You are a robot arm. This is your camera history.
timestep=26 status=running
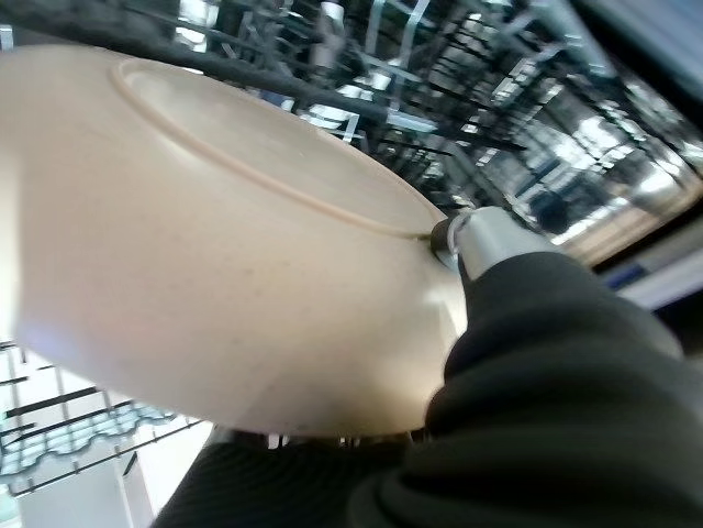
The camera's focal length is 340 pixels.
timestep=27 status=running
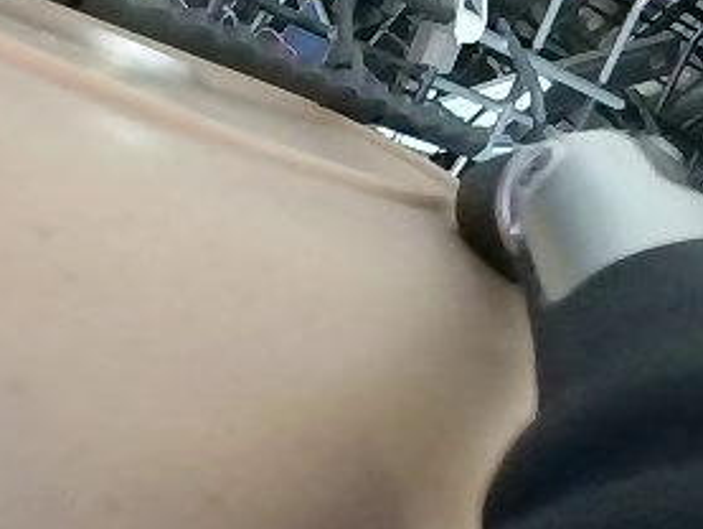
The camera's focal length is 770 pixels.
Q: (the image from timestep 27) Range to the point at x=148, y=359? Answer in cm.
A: Around 8.1 centimeters
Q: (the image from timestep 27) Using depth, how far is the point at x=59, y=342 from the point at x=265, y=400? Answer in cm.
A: Around 2.3 centimeters
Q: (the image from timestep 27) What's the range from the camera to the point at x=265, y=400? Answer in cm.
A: Around 8.5 centimeters
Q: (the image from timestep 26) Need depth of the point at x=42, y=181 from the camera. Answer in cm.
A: Around 6.3 centimeters
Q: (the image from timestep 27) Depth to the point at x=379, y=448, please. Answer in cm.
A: Around 8.6 centimeters
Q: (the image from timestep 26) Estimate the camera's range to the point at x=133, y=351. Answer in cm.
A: Around 6.0 centimeters
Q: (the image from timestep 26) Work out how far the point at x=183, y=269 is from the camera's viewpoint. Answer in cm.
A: Around 6.3 centimeters
